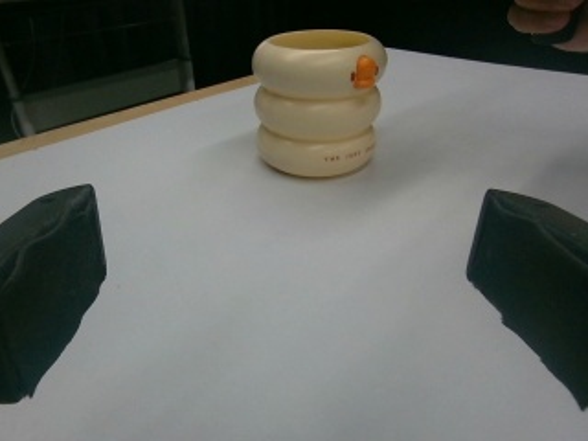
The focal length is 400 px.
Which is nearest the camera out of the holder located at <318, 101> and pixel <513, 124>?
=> The holder located at <318, 101>.
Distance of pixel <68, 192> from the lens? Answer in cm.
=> About 8.1cm.
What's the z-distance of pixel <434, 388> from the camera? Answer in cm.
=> About 17.7cm.
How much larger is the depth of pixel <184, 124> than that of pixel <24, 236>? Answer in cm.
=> About 37.4cm.
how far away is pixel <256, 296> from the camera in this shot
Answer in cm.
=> About 22.0cm.
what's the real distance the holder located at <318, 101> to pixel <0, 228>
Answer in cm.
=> About 25.3cm.
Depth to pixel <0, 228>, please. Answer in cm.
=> About 6.7cm.
